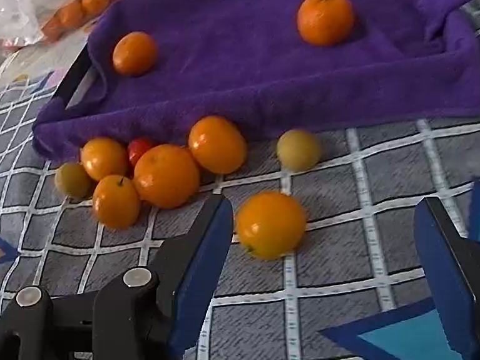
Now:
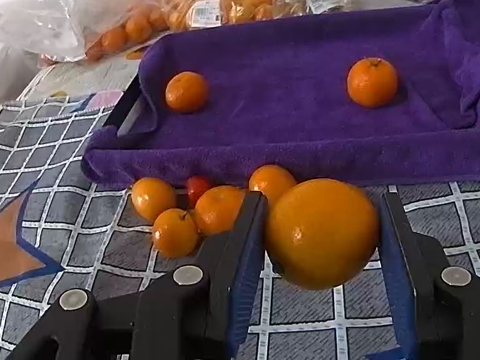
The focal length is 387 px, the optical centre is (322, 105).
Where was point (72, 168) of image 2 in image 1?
[27, 149]
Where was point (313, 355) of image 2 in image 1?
[259, 332]
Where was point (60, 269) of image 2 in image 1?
[17, 255]
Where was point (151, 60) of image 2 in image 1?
[100, 28]
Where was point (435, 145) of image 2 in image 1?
[392, 77]
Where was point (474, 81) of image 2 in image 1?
[438, 6]
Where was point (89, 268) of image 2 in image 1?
[42, 250]
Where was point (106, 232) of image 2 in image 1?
[57, 211]
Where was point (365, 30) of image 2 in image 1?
out of view
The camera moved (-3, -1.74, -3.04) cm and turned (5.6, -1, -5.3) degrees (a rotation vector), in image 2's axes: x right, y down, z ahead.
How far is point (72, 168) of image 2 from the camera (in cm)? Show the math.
Same point in image 1: (27, 149)
Lens distortion: too large to triangulate
Estimated depth ≈ 30.0 cm
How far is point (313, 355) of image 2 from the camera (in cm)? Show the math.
Same point in image 1: (259, 332)
Lens distortion: too large to triangulate
Estimated depth ≈ 16.8 cm
